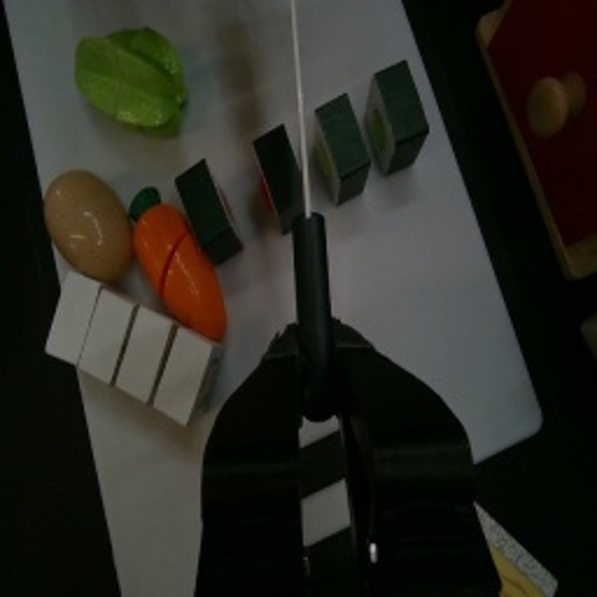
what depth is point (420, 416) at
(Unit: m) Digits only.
0.08
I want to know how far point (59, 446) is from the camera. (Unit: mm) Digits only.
237
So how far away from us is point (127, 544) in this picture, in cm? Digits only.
23
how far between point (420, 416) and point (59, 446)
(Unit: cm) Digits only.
25
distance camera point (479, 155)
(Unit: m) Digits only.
0.25
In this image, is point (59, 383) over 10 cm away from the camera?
Yes.
